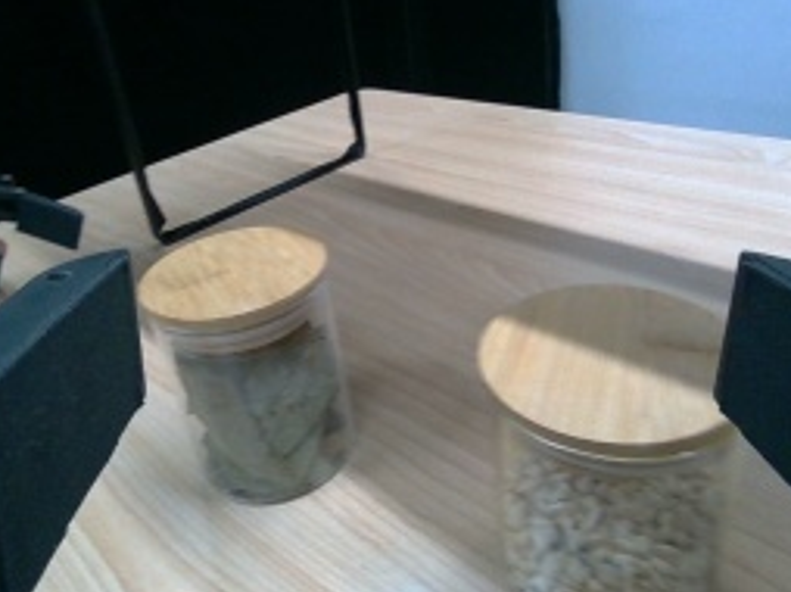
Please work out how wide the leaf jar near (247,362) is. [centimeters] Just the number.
5.7

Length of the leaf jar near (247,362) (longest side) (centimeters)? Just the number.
10.3

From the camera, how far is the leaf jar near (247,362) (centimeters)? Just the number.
22.4

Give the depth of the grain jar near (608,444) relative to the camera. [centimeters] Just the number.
14.8

